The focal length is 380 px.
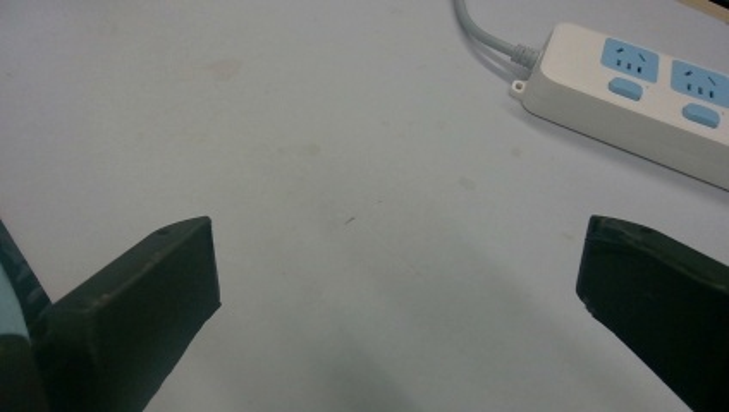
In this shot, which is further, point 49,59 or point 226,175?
point 49,59

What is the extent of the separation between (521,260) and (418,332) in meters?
0.067

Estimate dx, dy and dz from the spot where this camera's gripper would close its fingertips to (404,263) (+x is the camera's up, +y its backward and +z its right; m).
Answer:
(-0.022, -0.069, 0.011)

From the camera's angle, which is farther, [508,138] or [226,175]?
[508,138]

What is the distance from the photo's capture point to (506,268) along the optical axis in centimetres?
18.4

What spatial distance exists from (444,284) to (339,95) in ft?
0.451

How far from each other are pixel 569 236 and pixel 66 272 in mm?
245

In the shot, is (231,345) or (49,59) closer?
(231,345)

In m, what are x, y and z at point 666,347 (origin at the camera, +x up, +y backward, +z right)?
(-0.027, -0.072, 0.058)

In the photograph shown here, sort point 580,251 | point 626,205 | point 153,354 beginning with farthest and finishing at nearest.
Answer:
point 626,205 → point 580,251 → point 153,354

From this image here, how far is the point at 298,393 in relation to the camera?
0.482 feet

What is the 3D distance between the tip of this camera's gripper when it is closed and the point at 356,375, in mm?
75

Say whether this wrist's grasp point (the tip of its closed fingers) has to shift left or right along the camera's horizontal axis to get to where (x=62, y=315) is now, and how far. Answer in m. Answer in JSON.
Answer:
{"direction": "left", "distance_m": 0.054}

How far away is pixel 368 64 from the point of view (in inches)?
10.28

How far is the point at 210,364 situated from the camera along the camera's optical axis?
15.0 cm

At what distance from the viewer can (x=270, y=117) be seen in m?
0.226

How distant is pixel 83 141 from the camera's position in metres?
0.205

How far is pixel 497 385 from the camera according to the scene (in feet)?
0.507

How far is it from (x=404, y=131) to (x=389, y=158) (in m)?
0.025

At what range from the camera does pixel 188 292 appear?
7.8 centimetres

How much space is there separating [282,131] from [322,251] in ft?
0.269

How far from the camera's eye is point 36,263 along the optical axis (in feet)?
0.544

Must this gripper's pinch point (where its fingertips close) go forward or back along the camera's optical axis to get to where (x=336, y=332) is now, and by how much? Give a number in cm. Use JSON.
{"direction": "forward", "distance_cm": 4.8}

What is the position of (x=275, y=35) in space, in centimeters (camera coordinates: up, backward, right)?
(12.4, -27.1, -6.4)

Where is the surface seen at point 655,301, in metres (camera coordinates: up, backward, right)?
(-0.019, -0.072, 0.057)

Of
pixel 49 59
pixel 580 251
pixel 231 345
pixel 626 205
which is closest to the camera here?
pixel 231 345

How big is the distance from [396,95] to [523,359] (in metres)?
0.170
